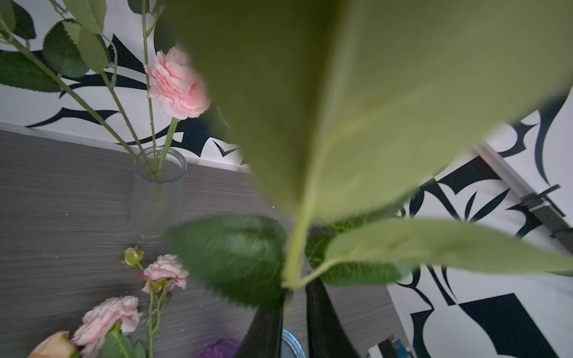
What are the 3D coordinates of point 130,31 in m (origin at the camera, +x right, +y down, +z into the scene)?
(-0.292, -0.233, 0.356)

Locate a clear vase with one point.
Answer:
[158, 191]

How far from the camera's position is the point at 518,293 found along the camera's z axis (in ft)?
1.588

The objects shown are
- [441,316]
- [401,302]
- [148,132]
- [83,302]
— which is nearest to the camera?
[83,302]

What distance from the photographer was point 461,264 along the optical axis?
0.080m

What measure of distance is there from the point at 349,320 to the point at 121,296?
1.710 ft

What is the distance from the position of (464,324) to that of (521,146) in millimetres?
476

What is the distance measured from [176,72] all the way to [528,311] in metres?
0.830

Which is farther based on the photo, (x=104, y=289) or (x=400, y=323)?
(x=400, y=323)

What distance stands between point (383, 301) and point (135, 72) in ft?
2.874

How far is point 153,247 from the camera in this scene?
41.0 cm

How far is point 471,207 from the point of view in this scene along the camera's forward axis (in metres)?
0.583

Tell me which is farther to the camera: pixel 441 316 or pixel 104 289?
pixel 441 316

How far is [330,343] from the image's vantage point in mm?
57

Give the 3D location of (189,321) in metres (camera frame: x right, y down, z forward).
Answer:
(-0.196, 0.264, 0.375)

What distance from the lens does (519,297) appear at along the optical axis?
0.482 m

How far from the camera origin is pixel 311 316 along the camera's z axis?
6.9cm

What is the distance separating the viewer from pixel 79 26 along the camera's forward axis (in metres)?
0.176
